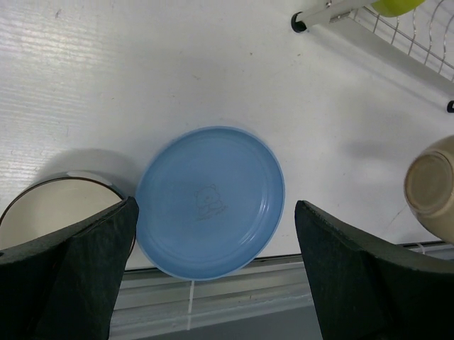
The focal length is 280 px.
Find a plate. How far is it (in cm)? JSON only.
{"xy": [210, 194], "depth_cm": 36.1}
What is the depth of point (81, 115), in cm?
28.7
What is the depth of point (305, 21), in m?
0.345
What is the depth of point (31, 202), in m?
0.236
